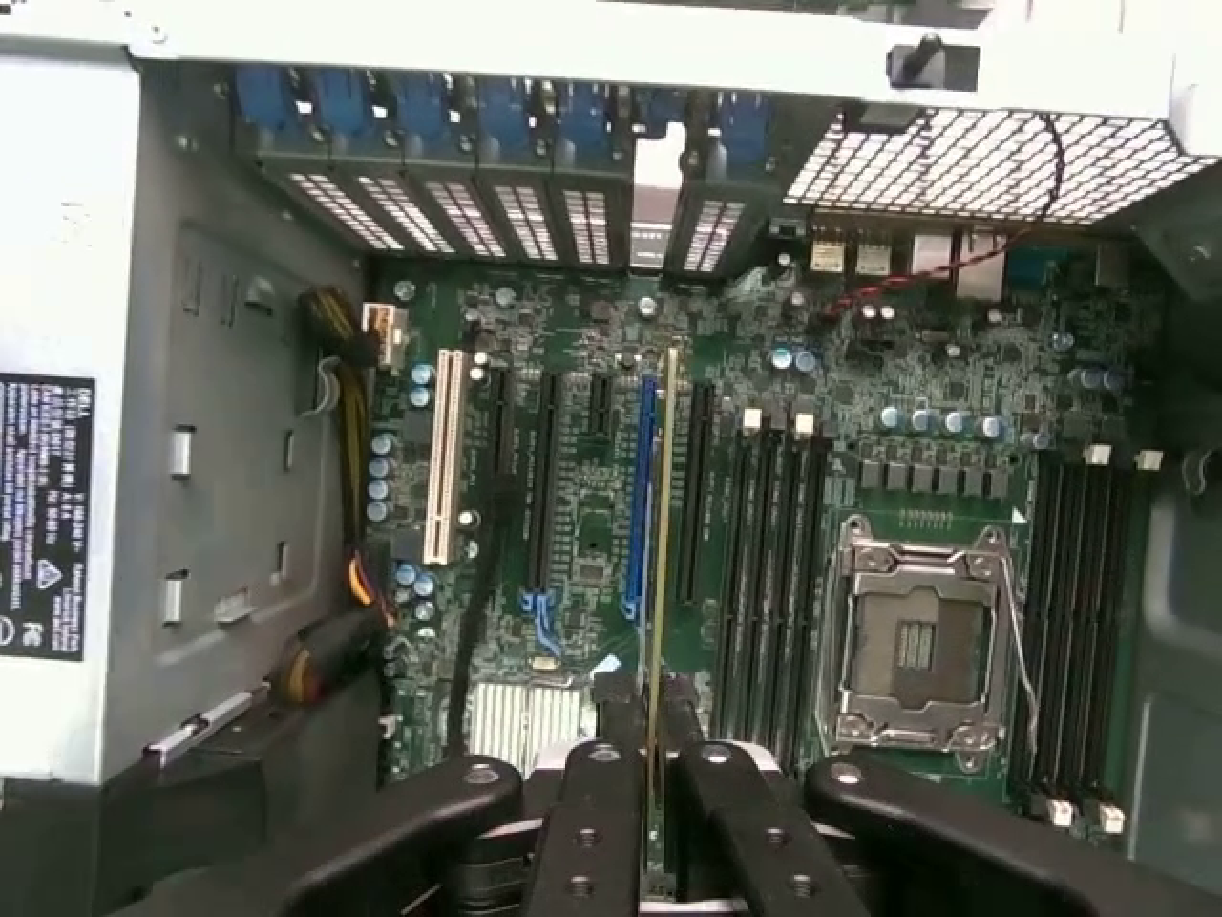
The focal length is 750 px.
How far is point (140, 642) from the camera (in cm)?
18.2
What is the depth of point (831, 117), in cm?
20.0
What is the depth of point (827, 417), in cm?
31.0
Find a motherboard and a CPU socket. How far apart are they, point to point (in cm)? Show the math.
Motherboard: pixel (837, 505), depth ≈ 31.0 cm
CPU socket: pixel (923, 612), depth ≈ 30.8 cm
Offset in the image plane ≈ 5.6 cm
Depth offset = 31.0 − 30.8 = 0.2 cm
Total distance = √(offset in the image plane² + depth offset²) = √(5.6² + 0.2²) = 5.6 cm
